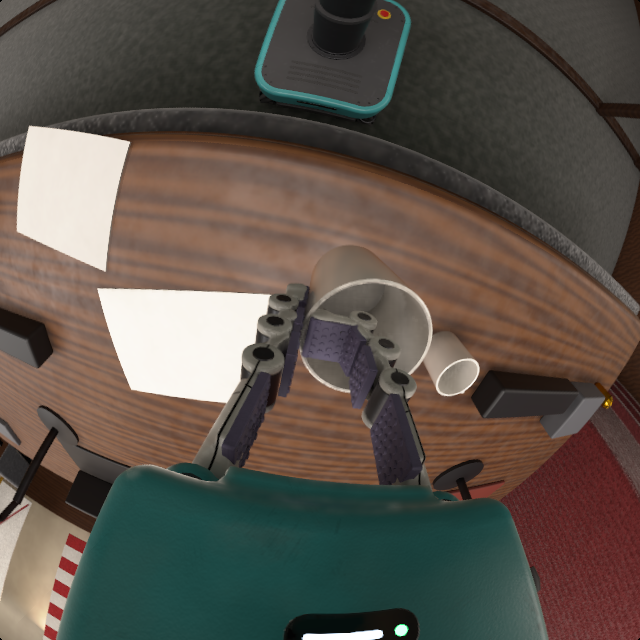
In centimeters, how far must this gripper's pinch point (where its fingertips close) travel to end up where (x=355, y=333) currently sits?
3.2

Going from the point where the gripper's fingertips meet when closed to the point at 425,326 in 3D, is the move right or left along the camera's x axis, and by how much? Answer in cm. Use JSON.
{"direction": "right", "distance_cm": 5.7}

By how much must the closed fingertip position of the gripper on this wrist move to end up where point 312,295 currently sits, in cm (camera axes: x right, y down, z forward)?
(-0.4, -1.3, -0.7)

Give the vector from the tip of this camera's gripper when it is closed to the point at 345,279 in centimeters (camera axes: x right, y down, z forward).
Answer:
(1.2, -1.9, -2.3)

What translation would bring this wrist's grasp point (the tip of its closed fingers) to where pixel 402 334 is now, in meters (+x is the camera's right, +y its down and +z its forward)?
(0.053, 0.009, 0.018)

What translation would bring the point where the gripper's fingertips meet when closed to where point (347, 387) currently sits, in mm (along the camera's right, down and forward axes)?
(16, 39, 4)

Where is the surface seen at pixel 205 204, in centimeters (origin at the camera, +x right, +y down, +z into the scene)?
(-17.3, -17.5, 36.1)

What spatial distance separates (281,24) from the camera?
0.514 metres

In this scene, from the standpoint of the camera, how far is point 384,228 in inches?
15.59

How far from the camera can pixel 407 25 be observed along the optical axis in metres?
0.511

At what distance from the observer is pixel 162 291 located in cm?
42.3

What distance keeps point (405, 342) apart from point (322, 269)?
69 mm

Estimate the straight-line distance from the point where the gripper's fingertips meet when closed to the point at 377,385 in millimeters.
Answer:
60

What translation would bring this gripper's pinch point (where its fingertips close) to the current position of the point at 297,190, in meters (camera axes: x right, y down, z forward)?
(-0.032, -0.187, 0.212)

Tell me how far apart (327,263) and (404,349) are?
72mm

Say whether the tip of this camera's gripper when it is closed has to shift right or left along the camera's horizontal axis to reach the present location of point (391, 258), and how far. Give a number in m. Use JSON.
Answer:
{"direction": "right", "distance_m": 0.116}

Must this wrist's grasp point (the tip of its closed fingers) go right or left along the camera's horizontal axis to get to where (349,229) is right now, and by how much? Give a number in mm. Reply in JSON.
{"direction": "right", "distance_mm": 45}

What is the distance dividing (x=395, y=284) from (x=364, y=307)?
0.097 m

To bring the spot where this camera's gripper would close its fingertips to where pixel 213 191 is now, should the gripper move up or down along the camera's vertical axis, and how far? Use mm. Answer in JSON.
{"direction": "up", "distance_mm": 191}

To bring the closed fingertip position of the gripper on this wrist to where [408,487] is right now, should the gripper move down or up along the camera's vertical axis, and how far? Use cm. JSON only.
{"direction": "down", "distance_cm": 3.6}
